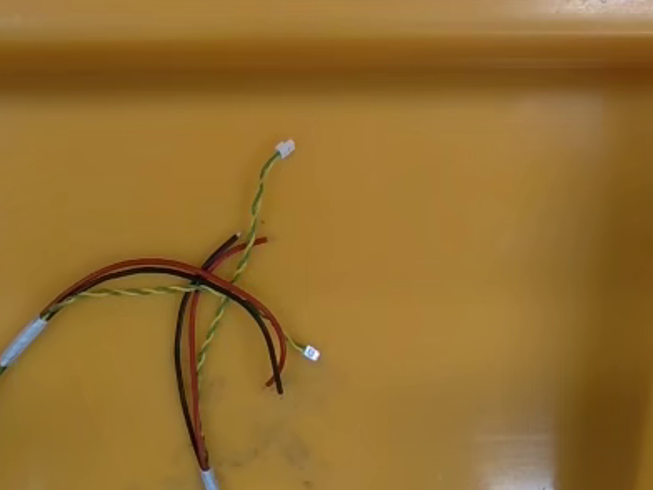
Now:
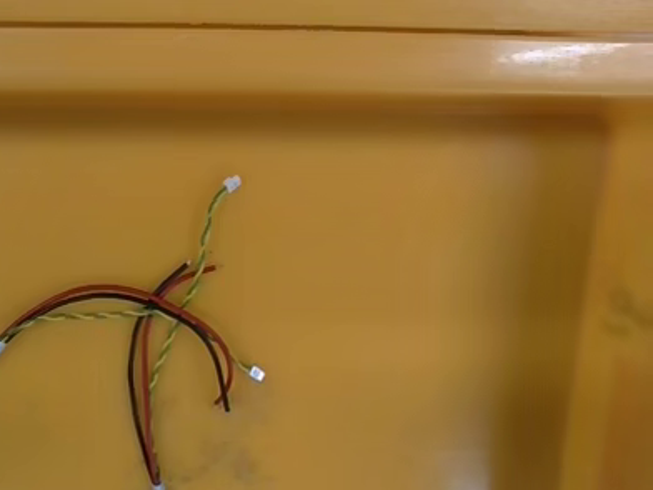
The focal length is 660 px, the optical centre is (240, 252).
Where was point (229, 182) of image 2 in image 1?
[282, 147]
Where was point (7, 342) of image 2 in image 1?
[48, 320]
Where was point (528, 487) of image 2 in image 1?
[604, 475]
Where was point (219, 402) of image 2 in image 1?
[271, 383]
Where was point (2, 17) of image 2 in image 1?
out of view
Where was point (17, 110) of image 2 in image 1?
[54, 72]
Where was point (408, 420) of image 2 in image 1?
[475, 403]
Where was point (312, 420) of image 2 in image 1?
[370, 403]
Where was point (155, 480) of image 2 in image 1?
[204, 465]
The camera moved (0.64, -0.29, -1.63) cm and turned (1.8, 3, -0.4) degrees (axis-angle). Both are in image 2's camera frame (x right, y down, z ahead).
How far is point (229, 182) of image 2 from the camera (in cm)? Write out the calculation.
Same point in image 1: (282, 147)
Lens distortion: small
Corrected for the turn = (282, 147) rotated by (-1.8, -3, 0.4) degrees = (248, 169)
Shift in x = 248 - 229 = 19 px
Pixels from centre = 248 - 240 = 8 px
Depth = (focal length * move right - pixels from centre * move ahead) / shift = (660 * 0.64 - 8 * (-1.63)) / 19 = (422.4 - (-13.04)) / 19 = 435.44 / 19 = 22.9 cm
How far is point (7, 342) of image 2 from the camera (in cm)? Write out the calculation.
Same point in image 1: (48, 320)
Lens distortion: small
Corrected for the turn = (48, 320) rotated by (-1.8, -3, 0.4) degrees = (9, 341)
Shift in x = 9 - 7 = 2 px, too small to triangulate
Depth ≈ 23.7 cm
